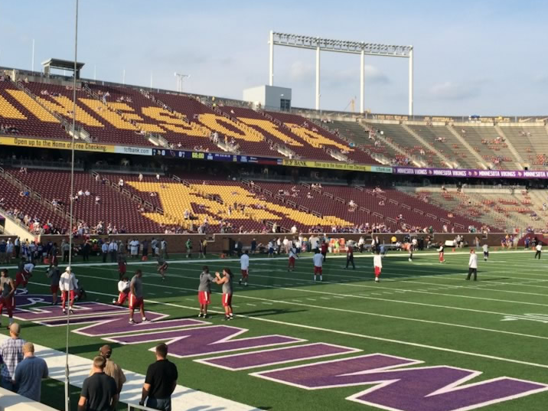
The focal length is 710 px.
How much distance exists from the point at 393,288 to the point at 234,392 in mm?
17186

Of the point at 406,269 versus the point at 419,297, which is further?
the point at 406,269

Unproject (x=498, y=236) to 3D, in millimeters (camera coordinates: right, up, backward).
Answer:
(19717, -2719, -63936)

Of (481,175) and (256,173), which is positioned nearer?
(256,173)

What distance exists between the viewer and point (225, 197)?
54614mm

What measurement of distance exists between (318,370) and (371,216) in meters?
47.4

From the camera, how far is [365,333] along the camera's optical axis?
17.9m

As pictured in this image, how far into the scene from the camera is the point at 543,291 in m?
28.4

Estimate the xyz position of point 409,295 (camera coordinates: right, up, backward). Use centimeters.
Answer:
(484, -321, -2594)

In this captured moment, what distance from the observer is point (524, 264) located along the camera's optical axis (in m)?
42.9

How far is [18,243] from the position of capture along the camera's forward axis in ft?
118

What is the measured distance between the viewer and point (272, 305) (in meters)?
22.5

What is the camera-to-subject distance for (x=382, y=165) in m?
69.7

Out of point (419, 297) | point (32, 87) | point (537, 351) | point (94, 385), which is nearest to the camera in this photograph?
point (94, 385)

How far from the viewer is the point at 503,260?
46.1 metres

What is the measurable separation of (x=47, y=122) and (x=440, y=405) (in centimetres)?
4417

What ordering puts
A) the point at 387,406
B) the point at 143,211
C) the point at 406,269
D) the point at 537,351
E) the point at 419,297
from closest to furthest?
1. the point at 387,406
2. the point at 537,351
3. the point at 419,297
4. the point at 406,269
5. the point at 143,211

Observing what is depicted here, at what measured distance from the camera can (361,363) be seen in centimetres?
1442

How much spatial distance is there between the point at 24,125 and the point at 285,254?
20028 millimetres

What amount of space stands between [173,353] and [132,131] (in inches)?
1666

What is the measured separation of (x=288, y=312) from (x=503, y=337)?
6.06m

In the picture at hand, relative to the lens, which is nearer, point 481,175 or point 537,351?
point 537,351

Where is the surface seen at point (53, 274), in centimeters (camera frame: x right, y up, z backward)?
(-683, -213, -2192)
